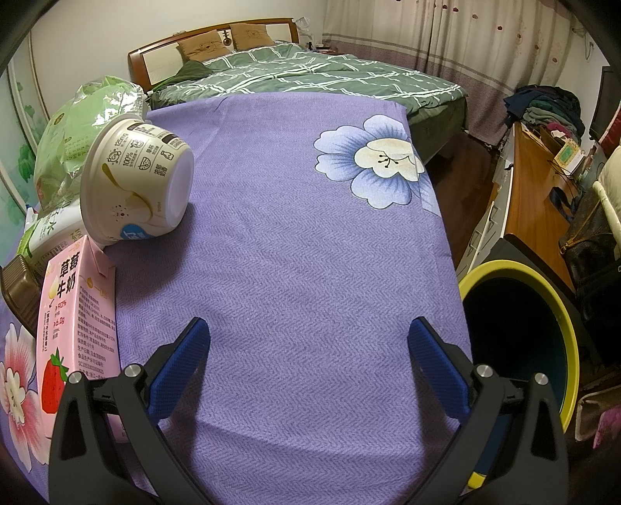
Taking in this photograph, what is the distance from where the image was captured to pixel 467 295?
173 mm

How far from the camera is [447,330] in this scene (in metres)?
0.109

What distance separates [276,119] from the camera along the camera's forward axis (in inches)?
9.29

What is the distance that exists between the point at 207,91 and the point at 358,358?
4.229 ft

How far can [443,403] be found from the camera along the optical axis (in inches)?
2.56

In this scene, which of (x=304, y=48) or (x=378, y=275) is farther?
(x=304, y=48)

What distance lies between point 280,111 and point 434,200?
19.6cm

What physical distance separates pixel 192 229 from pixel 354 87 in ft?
3.412

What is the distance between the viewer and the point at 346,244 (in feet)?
0.470

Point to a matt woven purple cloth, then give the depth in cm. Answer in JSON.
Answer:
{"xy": [295, 253], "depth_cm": 14.0}

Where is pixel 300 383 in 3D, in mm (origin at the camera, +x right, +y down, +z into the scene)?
(-3, 59, 98)

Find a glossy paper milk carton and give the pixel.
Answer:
(78, 319)

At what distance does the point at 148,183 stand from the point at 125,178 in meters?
0.014

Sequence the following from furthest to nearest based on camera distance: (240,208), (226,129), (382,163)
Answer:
1. (226,129)
2. (382,163)
3. (240,208)

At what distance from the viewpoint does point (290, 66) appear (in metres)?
1.201

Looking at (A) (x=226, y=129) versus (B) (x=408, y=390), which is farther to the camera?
(A) (x=226, y=129)

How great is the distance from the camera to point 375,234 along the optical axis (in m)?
0.147

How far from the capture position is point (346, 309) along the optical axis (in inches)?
4.70

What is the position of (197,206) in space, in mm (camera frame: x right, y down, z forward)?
(-85, -36, 166)
